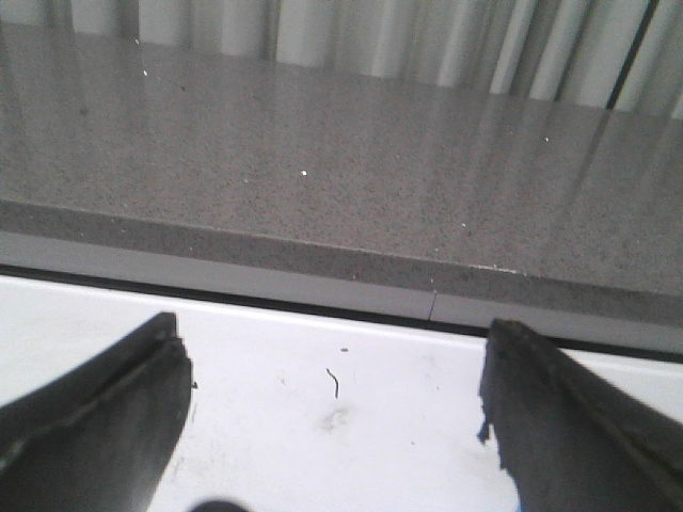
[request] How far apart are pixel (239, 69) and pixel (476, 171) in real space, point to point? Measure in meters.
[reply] 0.519 m
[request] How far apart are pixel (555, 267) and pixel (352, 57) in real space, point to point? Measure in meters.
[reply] 0.715 m
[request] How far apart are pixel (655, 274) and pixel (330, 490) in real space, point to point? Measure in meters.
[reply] 0.394 m
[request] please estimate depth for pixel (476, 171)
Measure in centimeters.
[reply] 72.1 cm
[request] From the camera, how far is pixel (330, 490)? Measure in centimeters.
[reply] 40.3 cm
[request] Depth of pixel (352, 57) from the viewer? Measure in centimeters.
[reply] 109.4 cm
